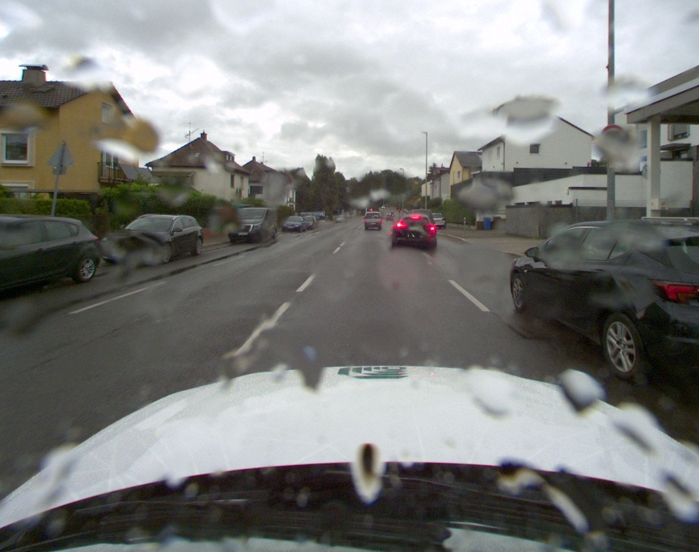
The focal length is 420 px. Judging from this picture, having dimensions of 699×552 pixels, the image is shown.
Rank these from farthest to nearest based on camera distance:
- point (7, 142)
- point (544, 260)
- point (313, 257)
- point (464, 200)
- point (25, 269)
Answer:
point (464, 200) → point (7, 142) → point (313, 257) → point (25, 269) → point (544, 260)

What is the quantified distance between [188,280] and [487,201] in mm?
28966

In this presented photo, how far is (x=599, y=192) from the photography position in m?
21.1

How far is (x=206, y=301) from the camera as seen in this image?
25.5 feet

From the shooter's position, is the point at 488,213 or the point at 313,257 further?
the point at 488,213

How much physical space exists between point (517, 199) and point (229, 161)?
32939 millimetres

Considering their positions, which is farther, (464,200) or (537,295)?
(464,200)

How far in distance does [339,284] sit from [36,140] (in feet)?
72.2

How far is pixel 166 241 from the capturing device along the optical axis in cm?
1291

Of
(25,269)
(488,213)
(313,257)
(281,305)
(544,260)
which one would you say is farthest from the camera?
(488,213)

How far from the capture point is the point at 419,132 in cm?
4317

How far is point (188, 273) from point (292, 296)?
4568 millimetres

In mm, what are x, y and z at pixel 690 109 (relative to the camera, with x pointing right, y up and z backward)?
(10901, 5175, -12248)

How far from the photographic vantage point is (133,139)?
29.1 meters

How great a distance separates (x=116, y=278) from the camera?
1049 centimetres

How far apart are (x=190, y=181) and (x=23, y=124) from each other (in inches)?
911

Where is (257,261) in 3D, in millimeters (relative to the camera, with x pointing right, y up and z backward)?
(-2995, 515, -13934)

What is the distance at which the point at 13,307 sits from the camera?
7509 millimetres

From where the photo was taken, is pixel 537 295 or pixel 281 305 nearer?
pixel 537 295

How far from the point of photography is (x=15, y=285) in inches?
319

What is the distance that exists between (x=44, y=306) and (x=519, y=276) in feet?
25.9

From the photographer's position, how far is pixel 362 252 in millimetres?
17136

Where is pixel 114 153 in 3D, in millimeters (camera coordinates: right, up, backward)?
(-15881, 8257, -28120)
